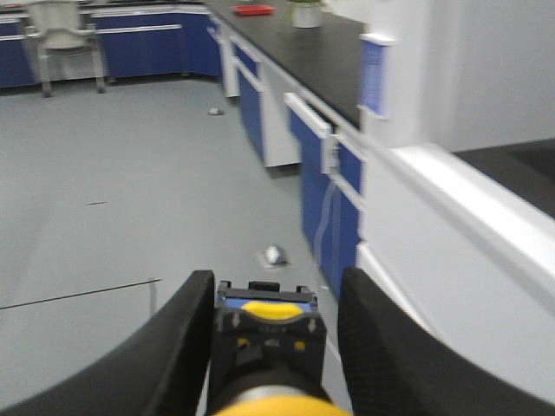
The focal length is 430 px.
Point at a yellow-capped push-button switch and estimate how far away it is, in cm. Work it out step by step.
Pixel: (264, 309)
Edge pixels: (242, 308), (302, 312)
Span in pixels = √((302 − 242)² + (312 − 308)²) = 60 px
Physical span ≈ 1.7 cm
Depth = focal length × physical span / span in pixels = 430 × 1.7 / 60 = 12.2 cm
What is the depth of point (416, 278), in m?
0.68
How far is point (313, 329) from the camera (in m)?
0.11
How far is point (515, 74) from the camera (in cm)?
71.0
